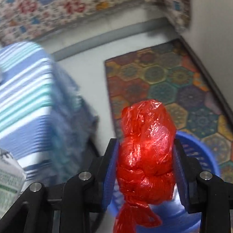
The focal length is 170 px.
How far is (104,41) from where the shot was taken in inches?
39.49

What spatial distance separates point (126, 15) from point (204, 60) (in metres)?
0.544

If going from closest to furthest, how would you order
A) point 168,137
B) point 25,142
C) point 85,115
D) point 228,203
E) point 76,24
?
point 228,203 < point 168,137 < point 25,142 < point 85,115 < point 76,24

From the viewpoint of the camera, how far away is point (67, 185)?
0.247 feet

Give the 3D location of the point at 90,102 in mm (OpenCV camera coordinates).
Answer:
(-127, -68, 820)

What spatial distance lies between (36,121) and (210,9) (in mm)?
556

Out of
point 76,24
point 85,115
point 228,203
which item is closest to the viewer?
point 228,203

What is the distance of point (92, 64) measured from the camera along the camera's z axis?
0.965 meters

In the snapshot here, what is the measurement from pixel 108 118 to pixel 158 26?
68.6 centimetres

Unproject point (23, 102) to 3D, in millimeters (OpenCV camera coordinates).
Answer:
(-164, -19, 261)

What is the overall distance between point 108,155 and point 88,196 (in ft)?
0.109

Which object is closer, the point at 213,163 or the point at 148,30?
the point at 213,163

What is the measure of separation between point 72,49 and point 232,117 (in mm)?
981

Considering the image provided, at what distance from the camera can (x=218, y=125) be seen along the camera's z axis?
0.578m

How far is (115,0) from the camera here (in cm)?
74.0

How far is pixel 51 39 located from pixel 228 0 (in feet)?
3.103

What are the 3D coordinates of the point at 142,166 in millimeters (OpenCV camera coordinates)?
(16, 32, 104)

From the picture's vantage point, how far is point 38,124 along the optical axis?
22.6 centimetres

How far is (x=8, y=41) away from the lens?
815 millimetres

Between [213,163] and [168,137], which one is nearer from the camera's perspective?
[168,137]

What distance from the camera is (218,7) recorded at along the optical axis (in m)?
0.342

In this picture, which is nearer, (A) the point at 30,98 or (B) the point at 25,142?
(B) the point at 25,142

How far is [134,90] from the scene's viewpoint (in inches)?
30.75
